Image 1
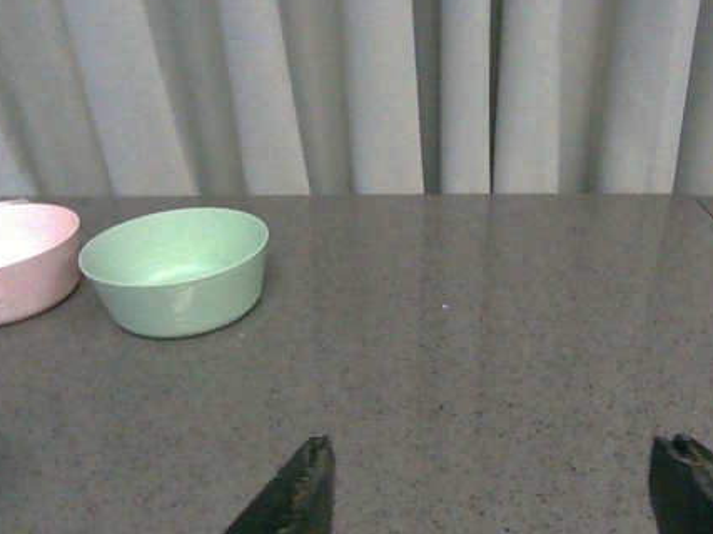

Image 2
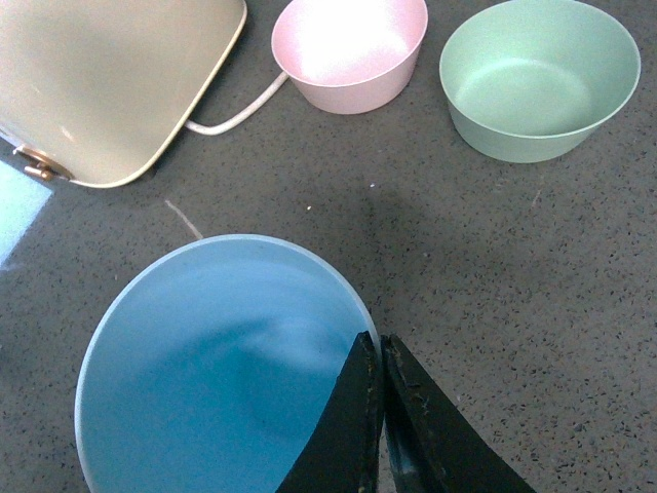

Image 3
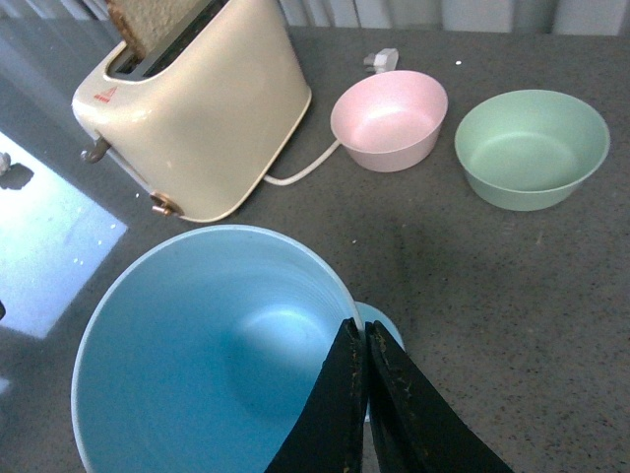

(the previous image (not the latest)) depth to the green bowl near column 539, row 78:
29.8 cm
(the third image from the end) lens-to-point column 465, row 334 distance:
40.8 cm
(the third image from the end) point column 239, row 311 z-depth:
43.1 cm
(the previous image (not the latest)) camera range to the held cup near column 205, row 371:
14.7 cm
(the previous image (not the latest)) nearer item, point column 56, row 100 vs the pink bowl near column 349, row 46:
point column 56, row 100
